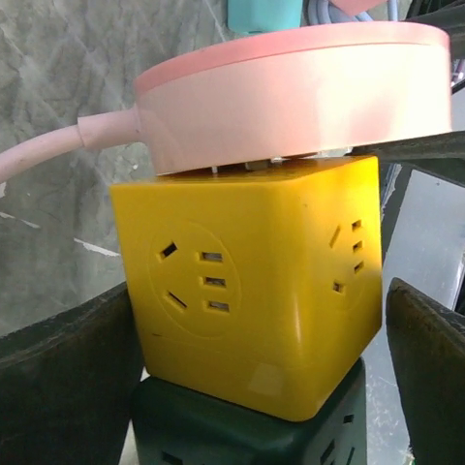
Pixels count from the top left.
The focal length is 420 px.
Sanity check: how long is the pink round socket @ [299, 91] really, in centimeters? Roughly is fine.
I'd put the pink round socket @ [299, 91] at 9cm.
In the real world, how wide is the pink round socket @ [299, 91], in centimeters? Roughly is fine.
3cm, roughly.
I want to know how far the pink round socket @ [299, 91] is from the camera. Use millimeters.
It's roughly 95mm from the lens.
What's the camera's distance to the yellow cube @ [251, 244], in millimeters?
Somewhere near 90mm.
